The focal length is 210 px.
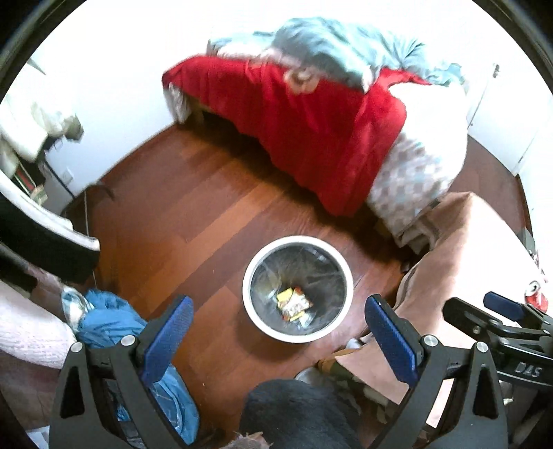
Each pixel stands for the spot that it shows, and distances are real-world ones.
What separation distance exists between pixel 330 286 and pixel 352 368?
0.24 metres

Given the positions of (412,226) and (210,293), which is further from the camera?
(210,293)

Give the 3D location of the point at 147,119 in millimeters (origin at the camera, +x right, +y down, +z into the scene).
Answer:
(-841, -745, 1032)

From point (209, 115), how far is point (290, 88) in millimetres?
944

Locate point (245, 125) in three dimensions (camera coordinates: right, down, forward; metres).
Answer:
(-0.143, -0.479, 0.834)

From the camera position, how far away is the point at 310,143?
0.66m

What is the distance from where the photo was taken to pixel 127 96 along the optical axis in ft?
2.65

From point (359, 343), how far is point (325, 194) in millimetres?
519

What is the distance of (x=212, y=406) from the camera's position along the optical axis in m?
0.50

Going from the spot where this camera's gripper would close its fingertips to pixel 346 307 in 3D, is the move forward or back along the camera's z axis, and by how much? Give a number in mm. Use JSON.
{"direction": "forward", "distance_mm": 288}

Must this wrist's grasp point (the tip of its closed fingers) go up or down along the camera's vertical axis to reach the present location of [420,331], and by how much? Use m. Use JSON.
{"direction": "down", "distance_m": 0.130}

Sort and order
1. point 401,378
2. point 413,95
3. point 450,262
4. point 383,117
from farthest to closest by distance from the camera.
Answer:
point 413,95 > point 383,117 > point 450,262 > point 401,378

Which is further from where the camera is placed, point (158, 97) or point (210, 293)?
point (158, 97)

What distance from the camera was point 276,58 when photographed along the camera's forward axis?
0.60 meters

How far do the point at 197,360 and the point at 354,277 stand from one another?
62.5 cm

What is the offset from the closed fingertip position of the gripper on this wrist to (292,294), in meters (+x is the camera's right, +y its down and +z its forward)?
(0.045, 0.155, 0.520)

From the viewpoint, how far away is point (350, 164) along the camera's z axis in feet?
1.94

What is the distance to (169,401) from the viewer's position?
0.37 meters

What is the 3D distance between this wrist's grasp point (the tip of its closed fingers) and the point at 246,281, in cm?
34.2

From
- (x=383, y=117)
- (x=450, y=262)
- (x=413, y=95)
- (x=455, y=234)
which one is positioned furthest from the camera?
(x=413, y=95)

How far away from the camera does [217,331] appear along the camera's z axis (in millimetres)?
638

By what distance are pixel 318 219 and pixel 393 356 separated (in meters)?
0.80

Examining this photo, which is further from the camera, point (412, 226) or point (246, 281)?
point (412, 226)

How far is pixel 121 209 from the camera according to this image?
911 millimetres

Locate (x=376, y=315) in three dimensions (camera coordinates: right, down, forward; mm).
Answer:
(51, 42, 96)

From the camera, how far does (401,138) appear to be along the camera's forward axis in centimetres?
45.9

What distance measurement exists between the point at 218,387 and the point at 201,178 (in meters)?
0.92
